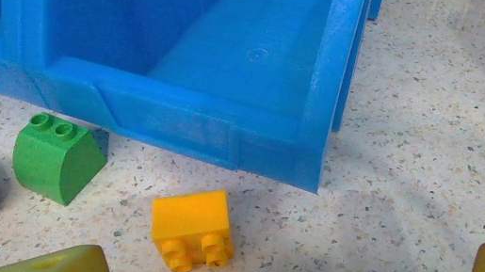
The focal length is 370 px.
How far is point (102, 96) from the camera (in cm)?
17.8
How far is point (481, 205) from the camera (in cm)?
19.6
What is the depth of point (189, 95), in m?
0.17
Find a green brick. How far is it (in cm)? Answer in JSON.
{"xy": [56, 156], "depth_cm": 17.7}
